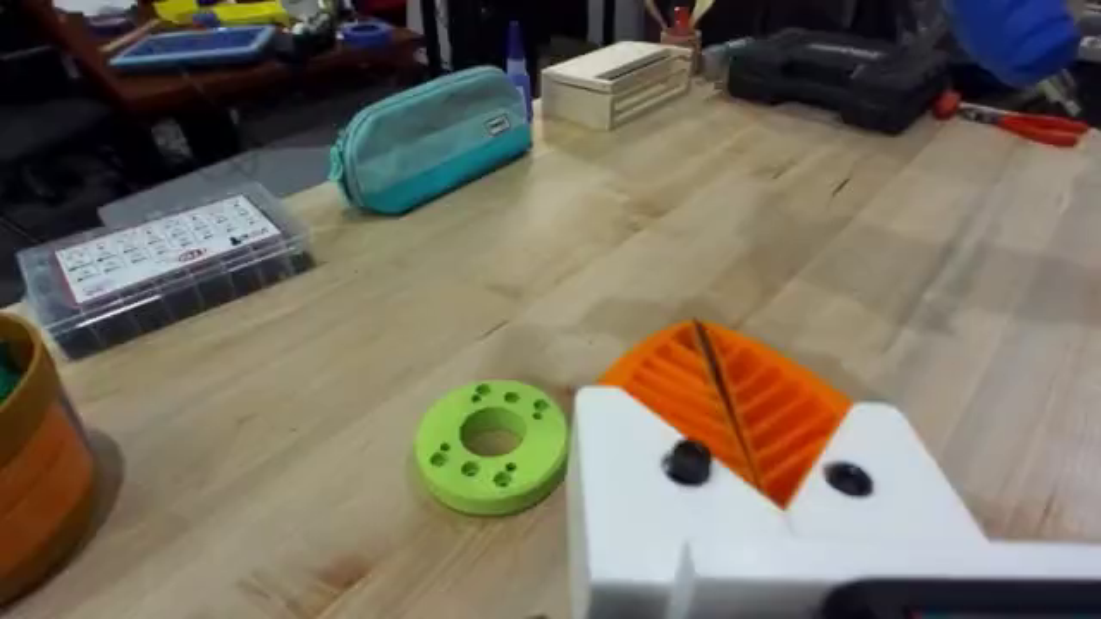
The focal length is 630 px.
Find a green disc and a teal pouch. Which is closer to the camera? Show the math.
Green disc: at (484, 484), depth ≈ 33.3 cm
Teal pouch: at (441, 131), depth ≈ 63.5 cm
Comparison: 33.3 < 63.5
Closer to the camera: green disc
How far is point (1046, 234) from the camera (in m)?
0.562
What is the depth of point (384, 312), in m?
0.488
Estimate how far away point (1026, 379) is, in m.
0.418
